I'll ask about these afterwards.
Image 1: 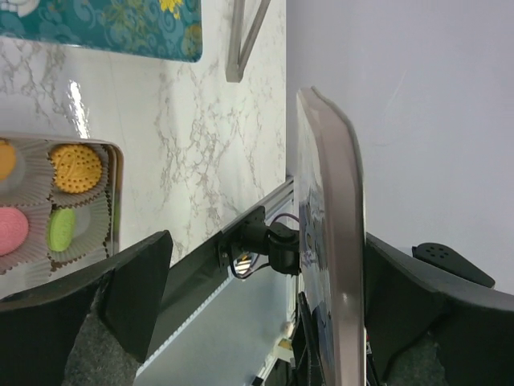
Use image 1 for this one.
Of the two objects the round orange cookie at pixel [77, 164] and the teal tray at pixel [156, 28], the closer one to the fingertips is the round orange cookie.
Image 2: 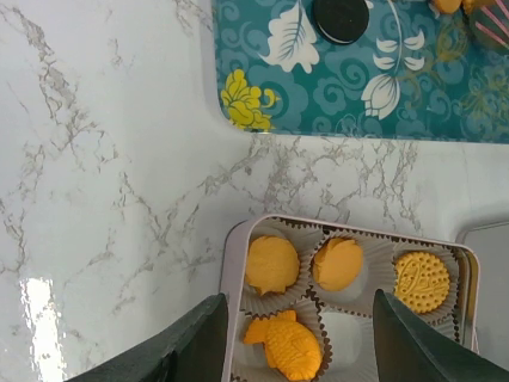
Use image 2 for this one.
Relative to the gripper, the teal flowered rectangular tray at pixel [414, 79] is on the right.
